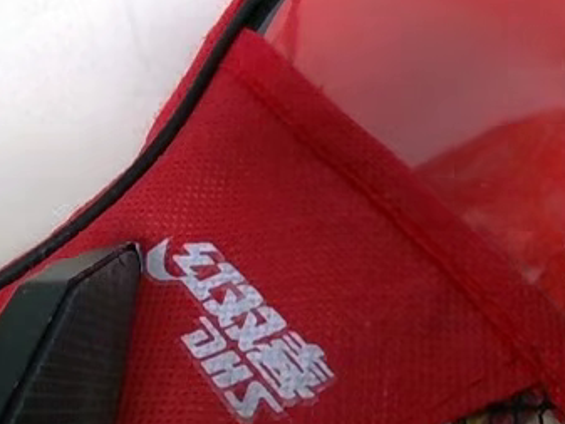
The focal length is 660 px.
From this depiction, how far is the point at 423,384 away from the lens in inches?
3.71

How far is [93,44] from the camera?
162 millimetres

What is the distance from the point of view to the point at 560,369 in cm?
9.3

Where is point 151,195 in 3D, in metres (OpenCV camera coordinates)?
(-0.023, -0.003, 0.118)

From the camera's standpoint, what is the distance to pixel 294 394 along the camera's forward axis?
0.308 ft

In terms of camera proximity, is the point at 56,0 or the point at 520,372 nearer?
the point at 520,372

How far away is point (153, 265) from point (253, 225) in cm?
1.7

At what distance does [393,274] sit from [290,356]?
21 mm

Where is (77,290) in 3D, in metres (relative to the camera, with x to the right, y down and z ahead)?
(-0.024, 0.009, 0.079)

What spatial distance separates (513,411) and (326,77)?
0.07m

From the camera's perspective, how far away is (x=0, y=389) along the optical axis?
64mm

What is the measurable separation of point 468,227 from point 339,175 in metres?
0.02

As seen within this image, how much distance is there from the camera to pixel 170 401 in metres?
0.09

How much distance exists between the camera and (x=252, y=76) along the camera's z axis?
128mm

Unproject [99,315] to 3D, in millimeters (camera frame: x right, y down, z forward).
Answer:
(-23, 13, 85)

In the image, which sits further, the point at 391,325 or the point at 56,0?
the point at 56,0

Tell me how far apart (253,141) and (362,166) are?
0.02 metres

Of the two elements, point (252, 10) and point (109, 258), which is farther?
point (252, 10)

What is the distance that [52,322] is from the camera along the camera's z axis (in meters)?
0.07

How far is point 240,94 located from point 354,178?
0.097 feet

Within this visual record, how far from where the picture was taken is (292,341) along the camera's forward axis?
0.319ft
